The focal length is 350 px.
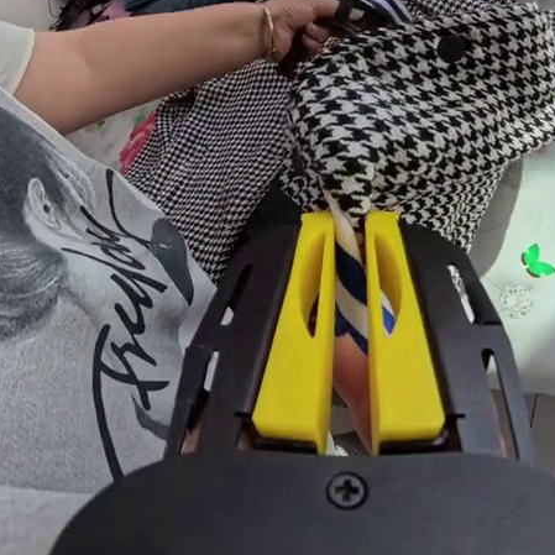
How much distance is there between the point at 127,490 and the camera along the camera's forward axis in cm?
5.3

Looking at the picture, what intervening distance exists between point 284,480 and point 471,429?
0.117ft

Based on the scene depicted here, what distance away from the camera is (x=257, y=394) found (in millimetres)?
72

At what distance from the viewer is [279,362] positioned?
76 mm

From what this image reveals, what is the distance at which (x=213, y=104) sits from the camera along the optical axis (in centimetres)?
61.6

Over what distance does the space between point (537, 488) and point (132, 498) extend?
6.5cm

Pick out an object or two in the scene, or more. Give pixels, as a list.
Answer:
- jacket [430, 100]

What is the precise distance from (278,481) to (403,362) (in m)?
0.036

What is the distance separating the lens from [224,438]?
64 millimetres

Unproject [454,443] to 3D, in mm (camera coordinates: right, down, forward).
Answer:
(32, 33, 58)

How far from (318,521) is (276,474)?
10 millimetres

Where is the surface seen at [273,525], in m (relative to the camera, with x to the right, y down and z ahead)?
(-0.002, 0.038, 0.047)

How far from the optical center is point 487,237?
322mm

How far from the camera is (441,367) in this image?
0.068 metres

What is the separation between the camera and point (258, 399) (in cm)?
7.0
